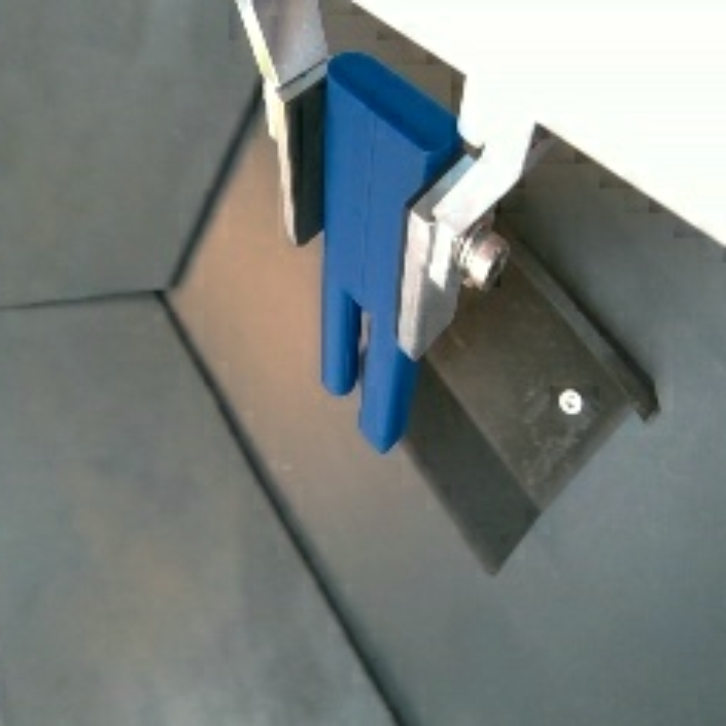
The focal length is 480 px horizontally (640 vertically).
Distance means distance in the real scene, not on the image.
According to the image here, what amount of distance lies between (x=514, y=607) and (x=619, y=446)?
3.68 inches

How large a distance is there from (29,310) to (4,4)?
181 millimetres

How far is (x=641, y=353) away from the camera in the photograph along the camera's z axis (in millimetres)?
250

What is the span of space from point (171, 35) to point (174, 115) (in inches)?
1.62

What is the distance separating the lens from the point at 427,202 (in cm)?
9.9

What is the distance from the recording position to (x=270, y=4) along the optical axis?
0.115m

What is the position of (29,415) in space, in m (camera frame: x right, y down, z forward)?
(-0.268, 0.032, 0.373)

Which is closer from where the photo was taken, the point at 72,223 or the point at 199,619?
the point at 199,619

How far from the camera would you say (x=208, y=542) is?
0.351m

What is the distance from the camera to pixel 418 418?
0.281 metres

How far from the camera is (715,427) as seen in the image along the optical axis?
0.237 m

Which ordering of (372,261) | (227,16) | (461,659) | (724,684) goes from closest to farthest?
(372,261)
(724,684)
(461,659)
(227,16)

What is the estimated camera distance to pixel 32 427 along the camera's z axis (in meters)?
0.370

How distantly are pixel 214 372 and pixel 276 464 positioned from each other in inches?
3.25

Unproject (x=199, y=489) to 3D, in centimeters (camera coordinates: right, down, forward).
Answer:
(-12.5, 7.3, 36.3)

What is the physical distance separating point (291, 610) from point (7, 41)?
1.182ft

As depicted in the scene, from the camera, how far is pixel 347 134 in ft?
0.397

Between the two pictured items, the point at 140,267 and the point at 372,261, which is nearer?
the point at 372,261

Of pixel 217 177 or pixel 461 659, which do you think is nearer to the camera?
pixel 461 659

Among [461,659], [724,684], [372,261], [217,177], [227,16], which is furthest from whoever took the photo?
[217,177]

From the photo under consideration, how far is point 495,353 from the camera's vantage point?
278 millimetres

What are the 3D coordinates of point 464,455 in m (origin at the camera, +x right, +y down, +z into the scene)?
(0.058, 0.040, 0.277)

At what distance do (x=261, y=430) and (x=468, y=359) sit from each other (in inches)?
6.82
